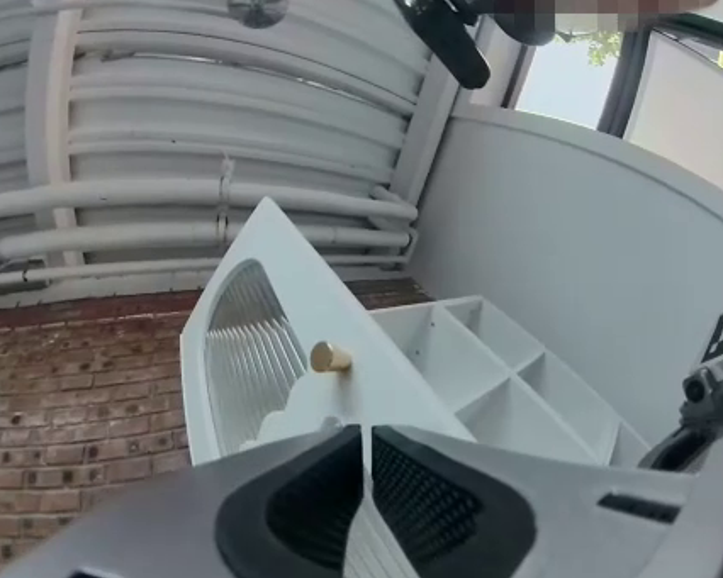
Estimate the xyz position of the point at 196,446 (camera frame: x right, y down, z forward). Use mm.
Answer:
(-199, 185, 244)

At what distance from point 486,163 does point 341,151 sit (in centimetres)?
80.1

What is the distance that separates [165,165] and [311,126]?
0.744 meters

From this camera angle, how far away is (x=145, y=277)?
0.877 meters

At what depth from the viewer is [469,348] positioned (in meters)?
0.696

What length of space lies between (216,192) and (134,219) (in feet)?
1.677

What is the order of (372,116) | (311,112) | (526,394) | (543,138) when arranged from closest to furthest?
(526,394) < (543,138) < (311,112) < (372,116)

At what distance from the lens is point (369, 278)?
5.126ft

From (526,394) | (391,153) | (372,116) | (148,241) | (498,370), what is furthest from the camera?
(391,153)

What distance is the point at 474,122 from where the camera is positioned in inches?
49.03

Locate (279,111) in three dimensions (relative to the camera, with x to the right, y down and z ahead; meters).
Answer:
(-0.402, -0.877, 1.101)

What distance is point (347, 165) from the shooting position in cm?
145.9

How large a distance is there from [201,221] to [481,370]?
3.595 feet

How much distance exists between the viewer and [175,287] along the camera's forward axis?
975 mm

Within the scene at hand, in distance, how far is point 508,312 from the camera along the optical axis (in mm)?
1176

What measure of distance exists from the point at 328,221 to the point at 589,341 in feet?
4.815

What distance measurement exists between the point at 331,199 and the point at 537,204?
937mm

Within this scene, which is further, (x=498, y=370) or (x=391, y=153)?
(x=391, y=153)

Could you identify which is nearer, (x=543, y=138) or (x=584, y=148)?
(x=584, y=148)

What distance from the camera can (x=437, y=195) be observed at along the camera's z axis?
151.9cm

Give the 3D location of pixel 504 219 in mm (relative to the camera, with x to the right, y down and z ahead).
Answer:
(714, -357, 1170)

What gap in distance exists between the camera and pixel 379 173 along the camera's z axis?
159.9cm

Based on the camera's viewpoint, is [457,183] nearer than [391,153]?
Yes
